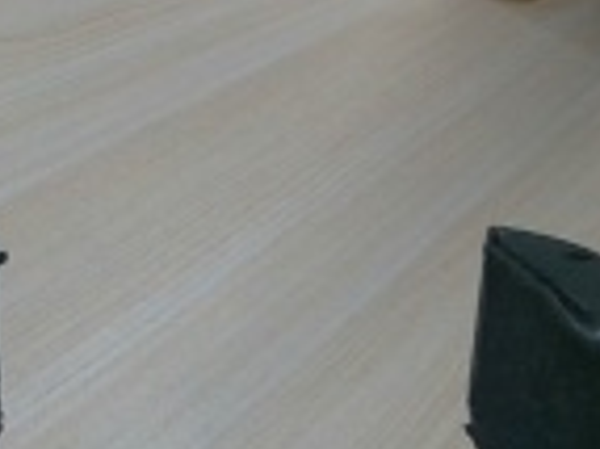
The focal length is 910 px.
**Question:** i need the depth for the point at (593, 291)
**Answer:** Depth: 8.9 cm.

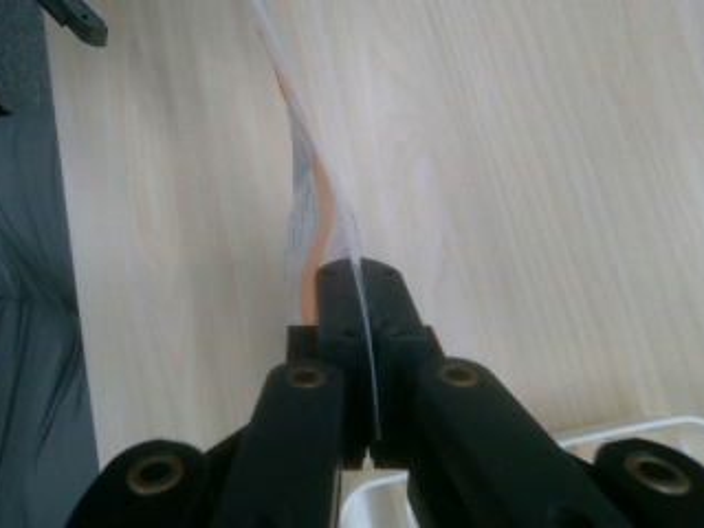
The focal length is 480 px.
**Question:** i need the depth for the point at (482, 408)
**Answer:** Depth: 6.6 cm.

